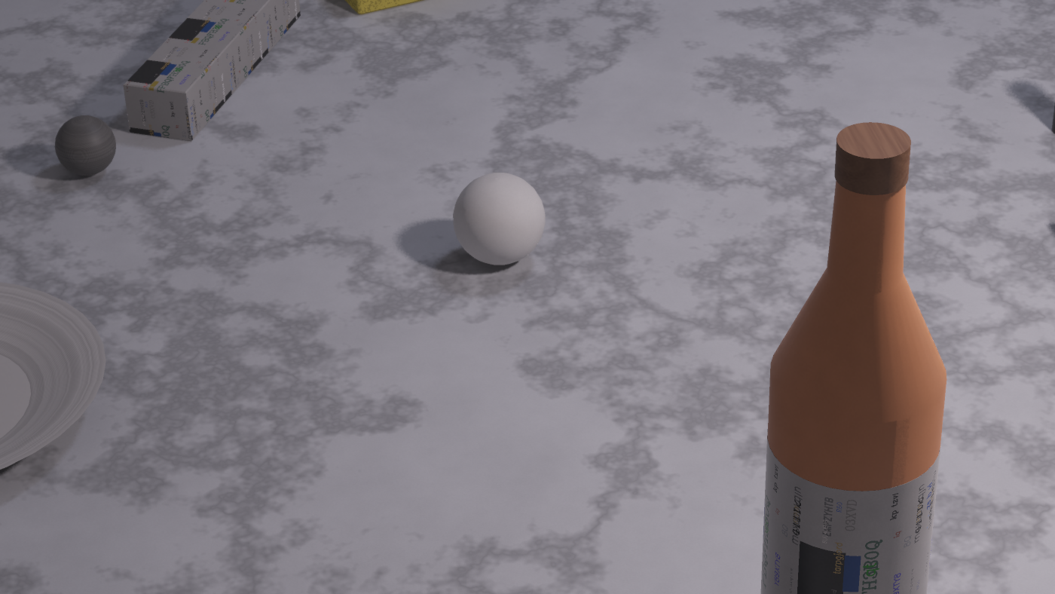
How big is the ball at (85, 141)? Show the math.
True span ≈ 3.9 cm
Endpoints: (85, 115), (85, 175)
Span in pixels = 175 − 115 = 60 px
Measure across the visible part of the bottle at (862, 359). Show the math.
True span ≈ 7.2 cm
Endpoints: (773, 356), (943, 363)
Span in pixels = √((943 − 773)² + (363 − 356)²) = 170 px
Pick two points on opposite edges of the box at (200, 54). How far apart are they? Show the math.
True span ≈ 5.9 cm
Endpoints: (174, 31), (238, 87)
Span in pixels = √((238 − 174)² + (87 − 31)²) = 85 px
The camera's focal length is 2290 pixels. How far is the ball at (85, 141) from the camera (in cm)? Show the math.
Depth = focal length × true span / span in pixels = 2290 × 3.9 / 60 = 148.8 cm
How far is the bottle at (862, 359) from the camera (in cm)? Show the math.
Depth = focal length × true span / span in pixels = 2290 × 7.2 / 170 = 97.0 cm
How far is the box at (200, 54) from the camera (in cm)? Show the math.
Depth = focal length × true span / span in pixels = 2290 × 5.9 / 85 = 159.0 cm
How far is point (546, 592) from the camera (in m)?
1.16
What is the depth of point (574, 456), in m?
1.25
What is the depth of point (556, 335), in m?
1.35
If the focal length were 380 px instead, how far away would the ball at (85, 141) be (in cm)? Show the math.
Depth = focal length × true span / span in pixels = 380 × 3.9 / 60 = 24.7 cm
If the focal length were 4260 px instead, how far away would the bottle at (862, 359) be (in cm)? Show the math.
Depth = focal length × true span / span in pixels = 4260 × 7.2 / 170 = 180.4 cm
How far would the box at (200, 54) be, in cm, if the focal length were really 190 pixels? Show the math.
Depth = focal length × true span / span in pixels = 190 × 5.9 / 85 = 13.2 cm
